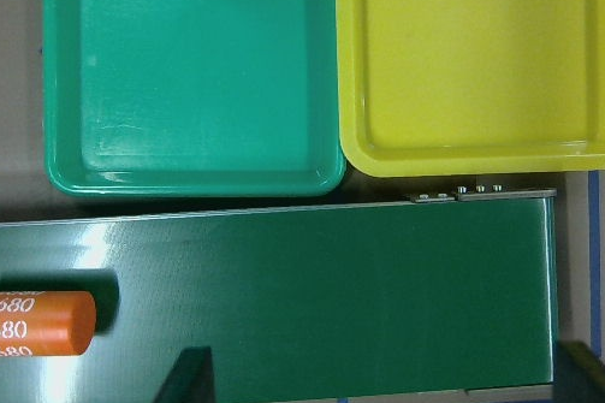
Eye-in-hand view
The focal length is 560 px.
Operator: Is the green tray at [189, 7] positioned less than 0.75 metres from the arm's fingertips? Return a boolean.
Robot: true
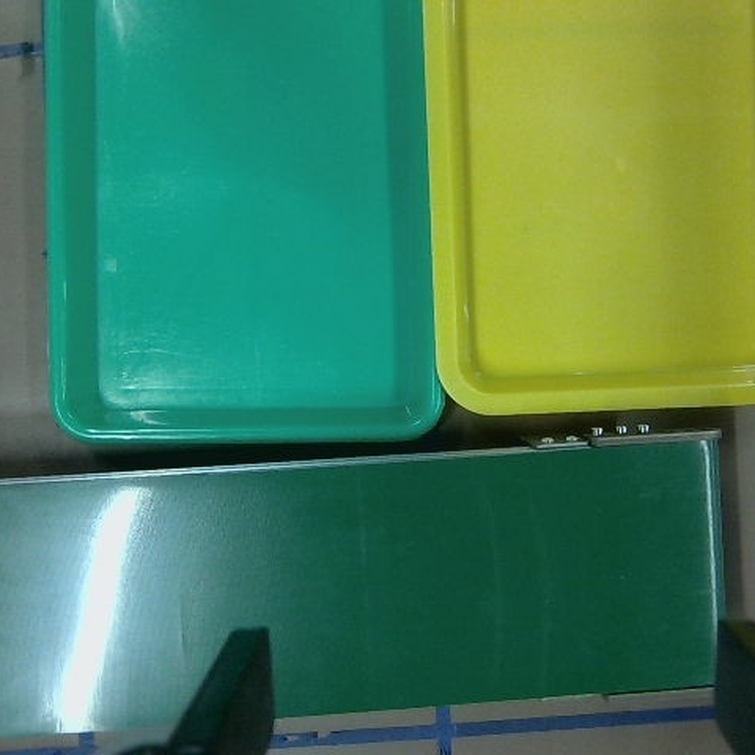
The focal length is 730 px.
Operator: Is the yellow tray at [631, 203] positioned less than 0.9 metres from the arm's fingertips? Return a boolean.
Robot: true
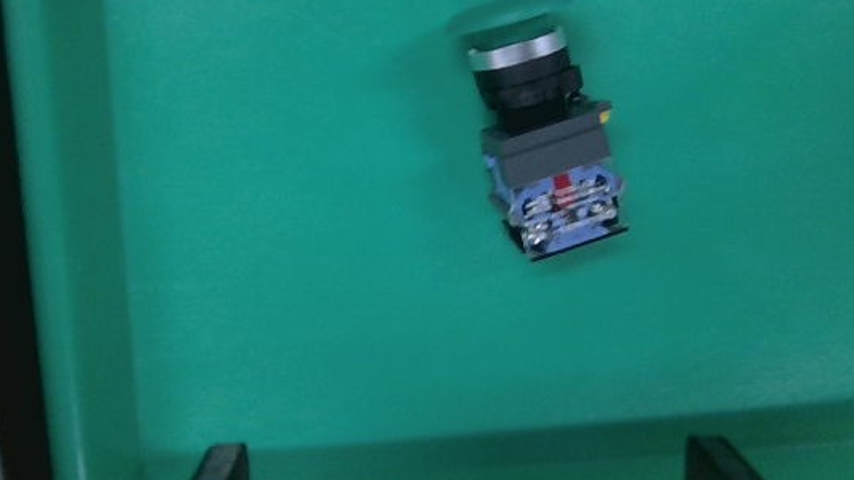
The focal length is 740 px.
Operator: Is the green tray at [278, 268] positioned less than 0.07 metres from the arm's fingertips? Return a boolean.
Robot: false
